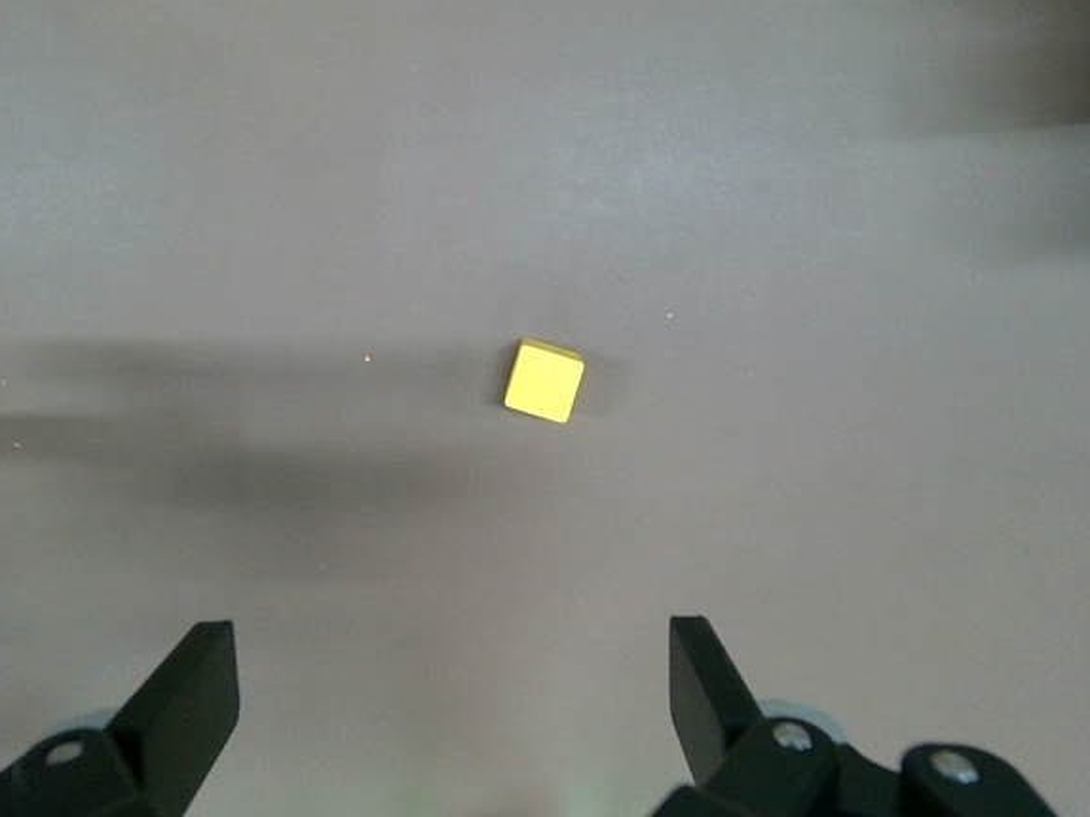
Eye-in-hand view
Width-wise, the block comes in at 49 millimetres.
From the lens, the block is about 559 millimetres away.
